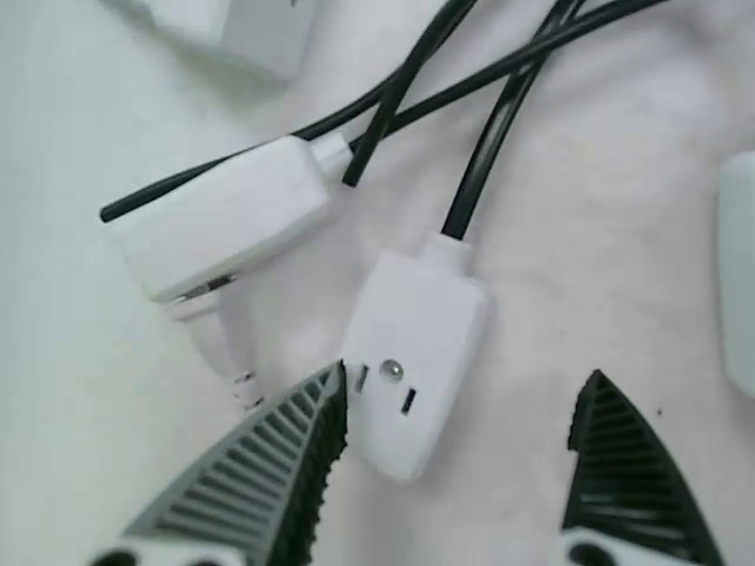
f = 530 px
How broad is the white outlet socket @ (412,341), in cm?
3
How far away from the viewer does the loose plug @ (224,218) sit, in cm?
12
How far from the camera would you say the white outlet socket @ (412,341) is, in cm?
12
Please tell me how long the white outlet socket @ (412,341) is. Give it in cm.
5
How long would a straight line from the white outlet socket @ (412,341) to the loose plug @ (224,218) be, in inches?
2
